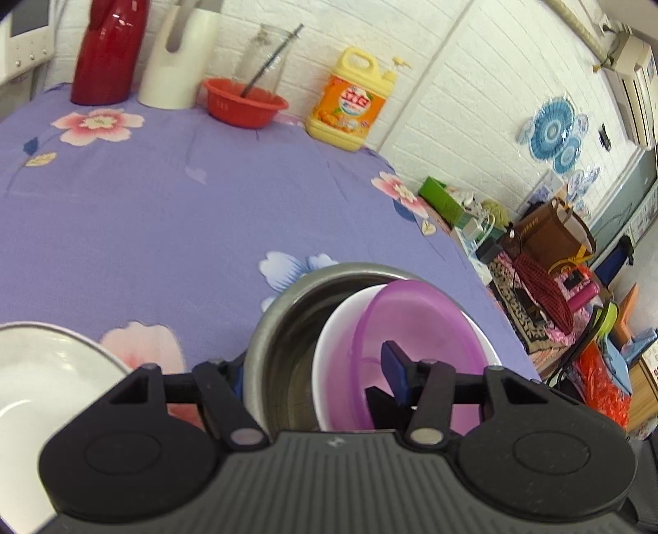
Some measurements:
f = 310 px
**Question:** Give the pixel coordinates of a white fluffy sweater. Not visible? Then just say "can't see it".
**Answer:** can't see it

**Question:** depth from camera for pixel (201,84)
**Answer:** 47.7 cm

